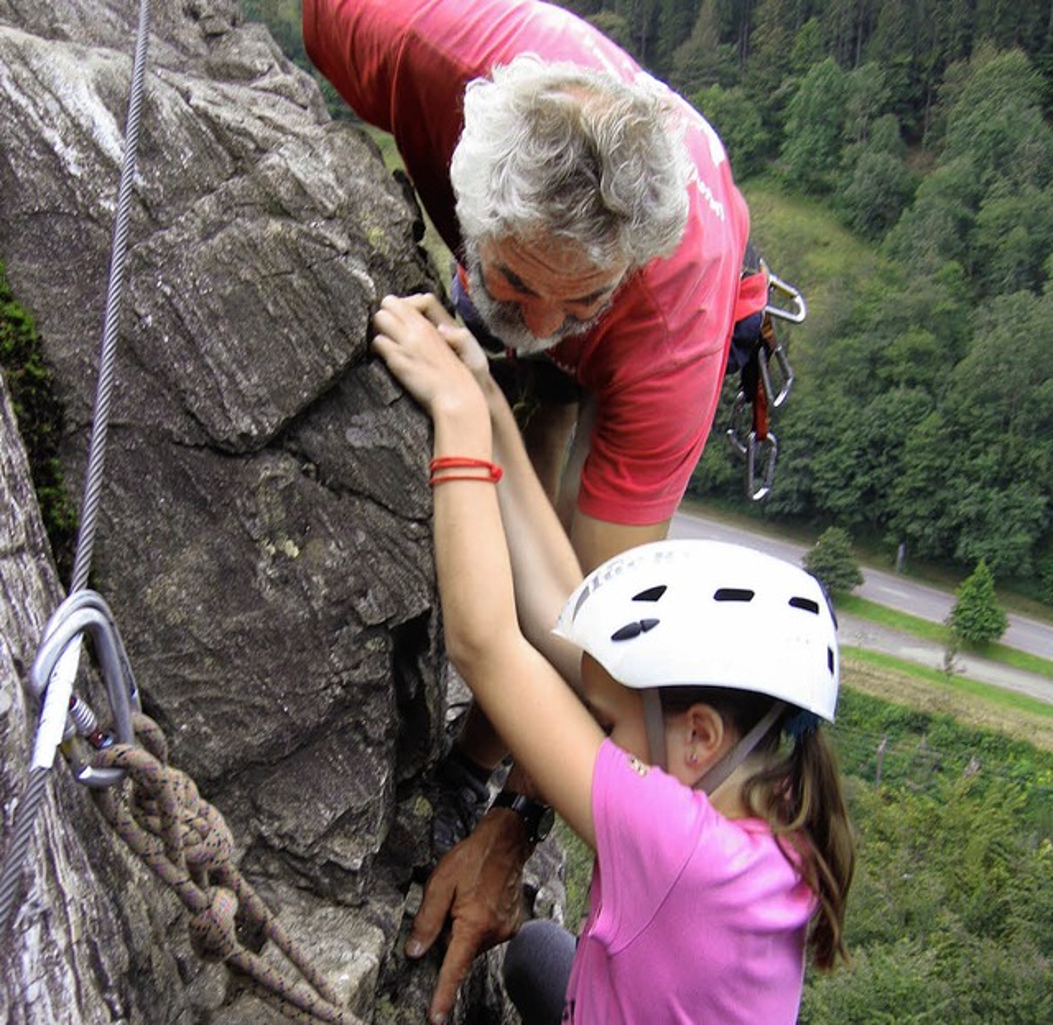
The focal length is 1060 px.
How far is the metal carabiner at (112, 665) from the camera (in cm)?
177.5
